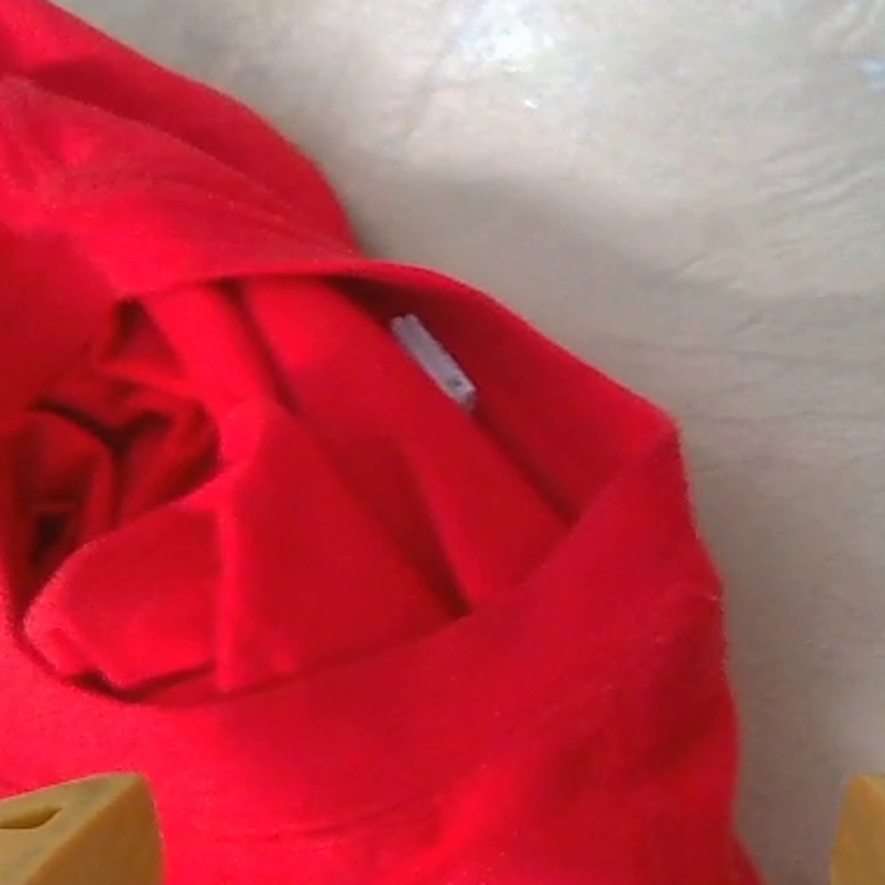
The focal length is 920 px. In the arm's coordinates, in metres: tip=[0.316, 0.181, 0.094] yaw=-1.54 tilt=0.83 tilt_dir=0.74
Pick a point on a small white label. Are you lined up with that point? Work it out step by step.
Small white label: pixel (433, 363)
Going straight down, the gripper lands at: (707, 749)
Error right in the picture: about -0.051 m
Error up in the picture: about 0.067 m
Picture right, in the arm's axes = (cos(yaw), sin(yaw)) = (cos(-1.54), sin(-1.54)) = (0.031, -1.000)
Picture up, in the arm's axes = (-sin(yaw), cos(yaw)) = (1.000, 0.031)
Move = error right * picture right + error up * picture up = -0.051 * (0.031, -1.000) + 0.067 * (1.000, 0.031) = (0.065, 0.053) m
Goal = tip + move = (0.316, 0.181) + (0.065, 0.053) = (0.381, 0.234) m
Length of the move = sqrt(0.065^2 + 0.053^2) = 0.084 m
Lined up (within 0.02 m)? 0.084 >= 0.02, so no
